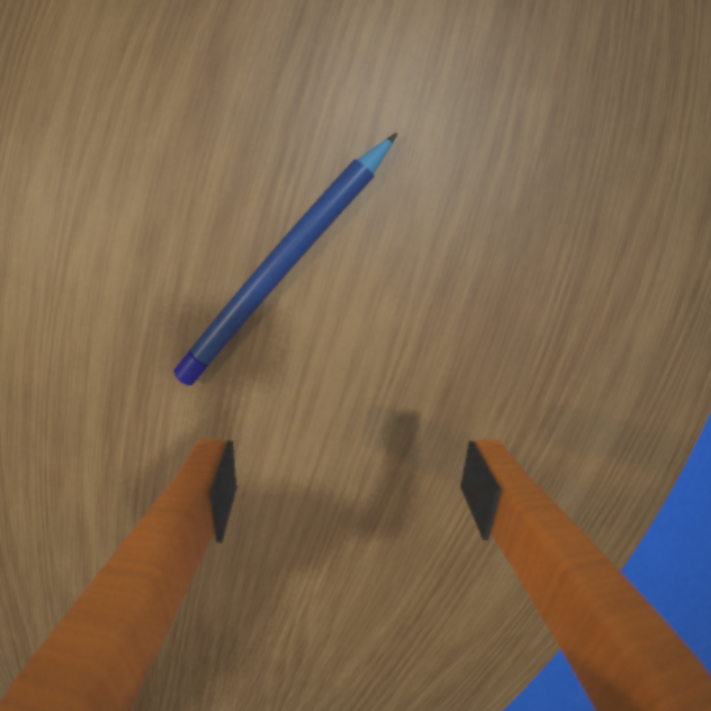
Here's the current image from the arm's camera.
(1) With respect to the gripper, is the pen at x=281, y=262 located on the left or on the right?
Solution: Left.
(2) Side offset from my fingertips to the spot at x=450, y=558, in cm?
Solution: 6 centimeters right.
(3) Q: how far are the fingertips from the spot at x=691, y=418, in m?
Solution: 0.21 meters.
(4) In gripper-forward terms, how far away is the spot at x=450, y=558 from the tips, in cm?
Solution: 6 centimeters.
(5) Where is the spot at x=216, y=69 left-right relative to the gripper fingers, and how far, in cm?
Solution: 5 centimeters left.
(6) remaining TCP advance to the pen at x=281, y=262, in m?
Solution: 0.06 meters.
